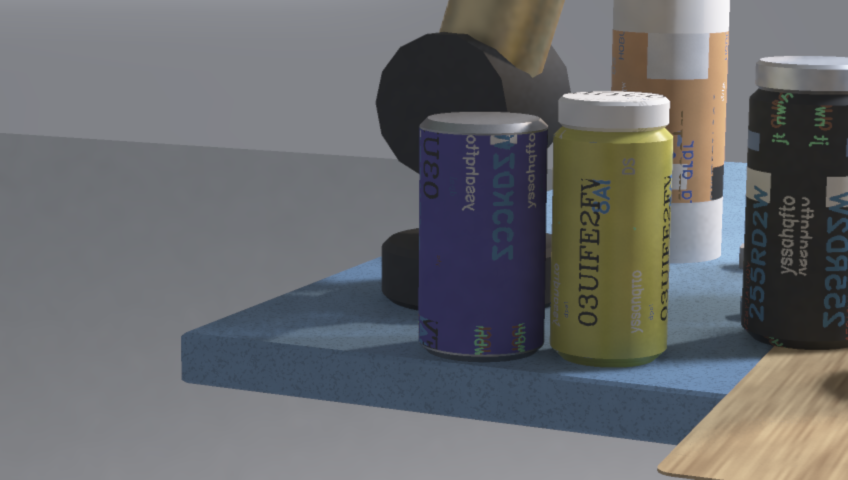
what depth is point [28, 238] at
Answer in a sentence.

The depth is 463.7 centimeters.

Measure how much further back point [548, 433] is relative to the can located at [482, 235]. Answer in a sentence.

That's about 201.6 centimeters.

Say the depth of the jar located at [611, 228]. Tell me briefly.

90.3 centimeters from the camera.

